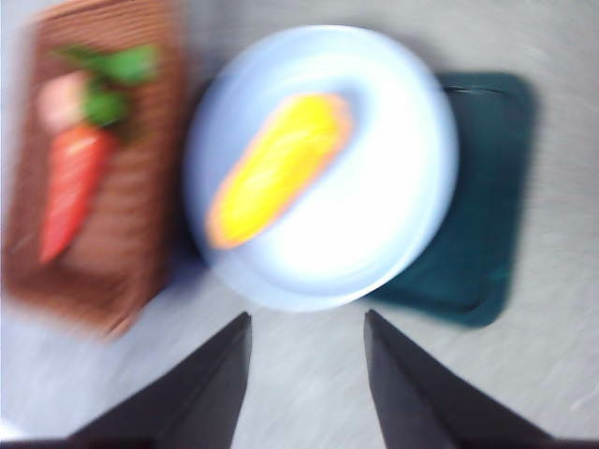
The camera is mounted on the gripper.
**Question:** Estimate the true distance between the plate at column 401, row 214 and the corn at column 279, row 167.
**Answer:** ~87 mm

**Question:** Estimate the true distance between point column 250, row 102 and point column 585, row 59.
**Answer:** ~226 mm

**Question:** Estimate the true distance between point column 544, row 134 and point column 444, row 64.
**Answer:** ~80 mm

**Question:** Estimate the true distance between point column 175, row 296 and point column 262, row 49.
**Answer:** ~221 mm

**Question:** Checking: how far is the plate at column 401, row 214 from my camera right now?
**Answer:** ~280 mm

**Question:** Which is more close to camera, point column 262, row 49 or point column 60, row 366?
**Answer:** point column 262, row 49

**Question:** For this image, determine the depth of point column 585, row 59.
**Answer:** ~251 mm

